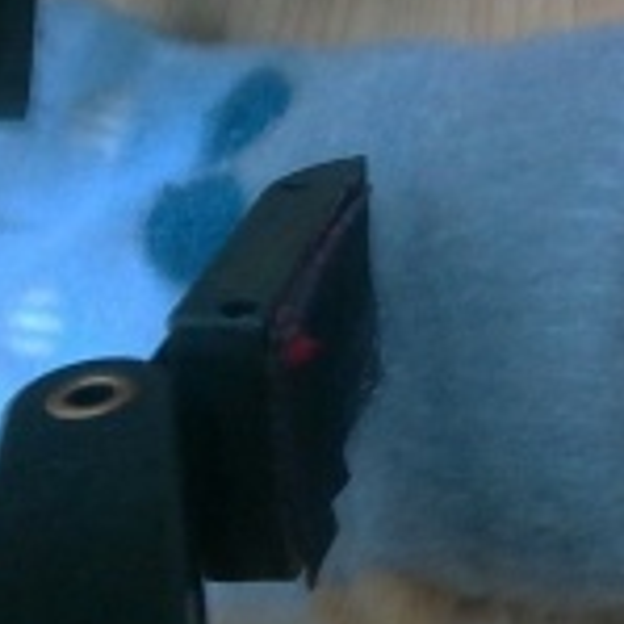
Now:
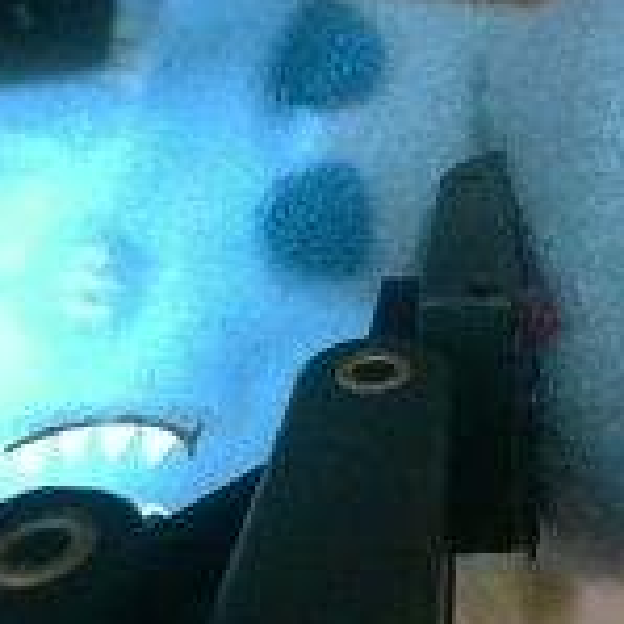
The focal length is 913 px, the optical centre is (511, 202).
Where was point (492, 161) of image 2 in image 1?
moved
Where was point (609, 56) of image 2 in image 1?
moved
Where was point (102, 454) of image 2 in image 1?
out of view
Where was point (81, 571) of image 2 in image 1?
on the gripper
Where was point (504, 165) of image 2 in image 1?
moved
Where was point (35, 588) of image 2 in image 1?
on the gripper
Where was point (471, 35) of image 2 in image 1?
moved
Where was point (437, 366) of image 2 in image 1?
on the gripper
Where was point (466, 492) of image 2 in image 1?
on the gripper
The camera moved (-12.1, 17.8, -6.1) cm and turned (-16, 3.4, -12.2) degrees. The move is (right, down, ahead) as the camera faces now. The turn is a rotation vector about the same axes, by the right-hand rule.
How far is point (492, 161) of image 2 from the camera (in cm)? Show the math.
In image 1: it moved, so can't triangulate
Depth ≈ 9.7 cm
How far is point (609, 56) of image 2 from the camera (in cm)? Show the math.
In image 1: it moved, so can't triangulate
Depth ≈ 8.9 cm
